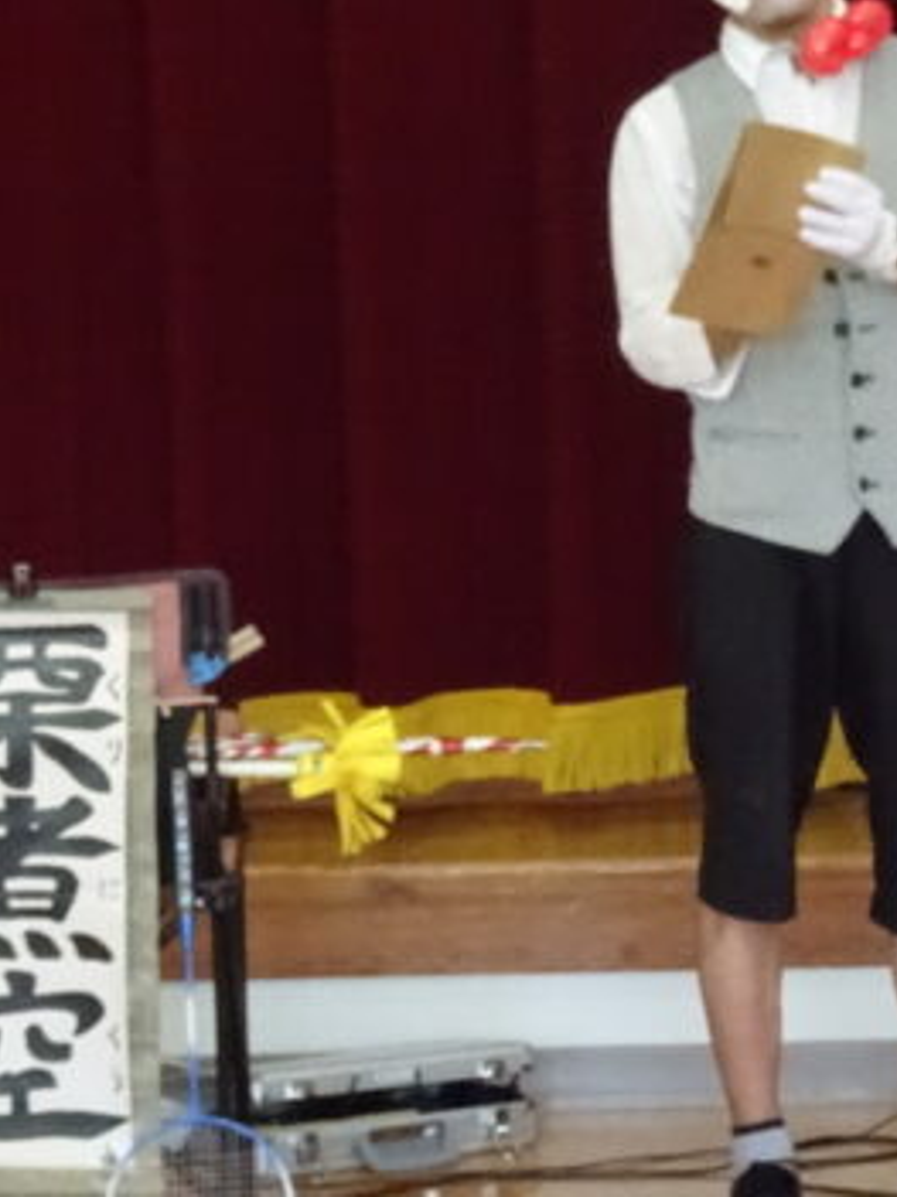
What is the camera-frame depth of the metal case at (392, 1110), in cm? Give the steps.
Edges: (252, 1120), (533, 1103)
True size across the line of sight ≈ 36.7 cm
Size in pixels = √((533 − 252)² + (1120 − 1103)²) = 282 px
Focal length ≈ 5890 px
Depth = focal length × true size / size in pixels = 5890 × 36.7 / 282 = 766.5 cm
